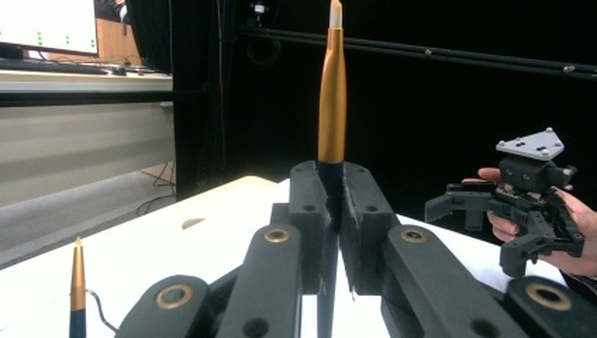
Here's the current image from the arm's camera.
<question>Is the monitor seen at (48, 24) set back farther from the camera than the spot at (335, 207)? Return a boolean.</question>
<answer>true</answer>
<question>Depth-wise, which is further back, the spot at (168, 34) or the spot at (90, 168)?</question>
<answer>spot at (168, 34)</answer>
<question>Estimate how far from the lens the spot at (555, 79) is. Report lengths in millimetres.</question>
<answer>932</answer>
